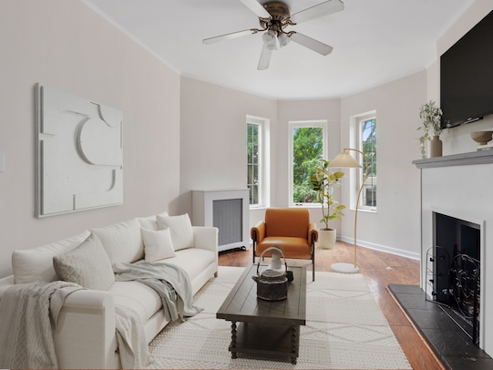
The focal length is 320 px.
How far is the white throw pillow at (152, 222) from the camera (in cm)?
340.4
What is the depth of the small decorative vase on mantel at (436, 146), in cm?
321.3
